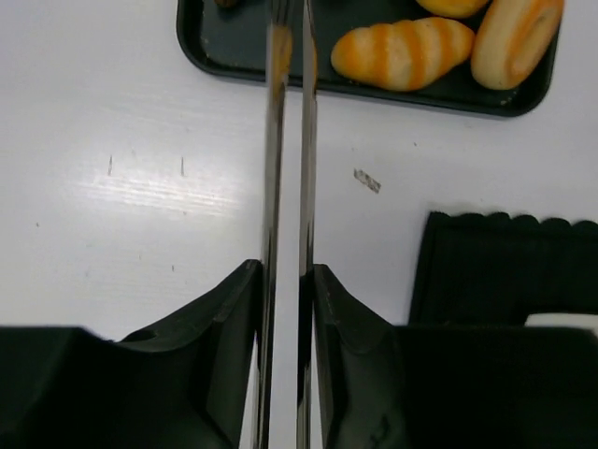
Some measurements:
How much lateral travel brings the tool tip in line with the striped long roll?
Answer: right 9.2 cm
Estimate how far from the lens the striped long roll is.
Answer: 30.9 cm
